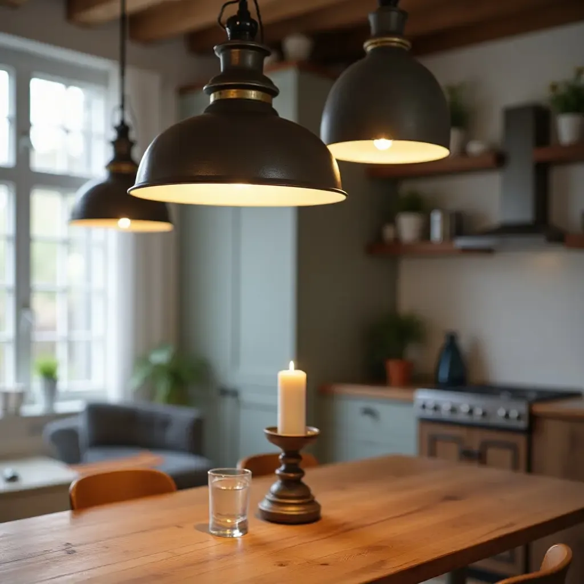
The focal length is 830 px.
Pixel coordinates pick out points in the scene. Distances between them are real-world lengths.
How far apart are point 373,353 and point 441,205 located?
99cm

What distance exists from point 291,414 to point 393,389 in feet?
8.07

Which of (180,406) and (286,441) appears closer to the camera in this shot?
(286,441)

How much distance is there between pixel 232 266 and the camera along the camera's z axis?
489 centimetres

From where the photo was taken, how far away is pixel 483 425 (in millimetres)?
3949

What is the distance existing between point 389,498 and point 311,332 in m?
2.41

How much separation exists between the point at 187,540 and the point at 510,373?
10.5ft

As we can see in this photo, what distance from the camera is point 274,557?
1693mm

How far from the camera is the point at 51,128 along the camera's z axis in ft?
15.4

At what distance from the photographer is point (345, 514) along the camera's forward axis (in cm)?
205

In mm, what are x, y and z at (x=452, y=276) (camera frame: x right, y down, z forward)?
(962, -94, 4949)

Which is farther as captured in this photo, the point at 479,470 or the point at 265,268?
the point at 265,268

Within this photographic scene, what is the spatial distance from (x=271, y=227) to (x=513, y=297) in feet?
4.64

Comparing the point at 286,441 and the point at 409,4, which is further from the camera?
the point at 409,4

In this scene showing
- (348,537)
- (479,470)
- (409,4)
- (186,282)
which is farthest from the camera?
(186,282)

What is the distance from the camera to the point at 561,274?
443cm

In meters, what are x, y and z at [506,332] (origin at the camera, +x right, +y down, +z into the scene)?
(1.21, 0.23, 4.67)

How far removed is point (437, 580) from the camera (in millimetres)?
3951

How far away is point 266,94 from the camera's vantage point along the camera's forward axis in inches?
64.7

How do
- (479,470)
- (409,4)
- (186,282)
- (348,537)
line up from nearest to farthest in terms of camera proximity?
(348,537) < (479,470) < (409,4) < (186,282)

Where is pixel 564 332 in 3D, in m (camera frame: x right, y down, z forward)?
(1.46, 0.22, 4.41)

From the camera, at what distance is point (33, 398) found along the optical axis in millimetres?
4574

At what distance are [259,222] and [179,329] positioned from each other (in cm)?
98
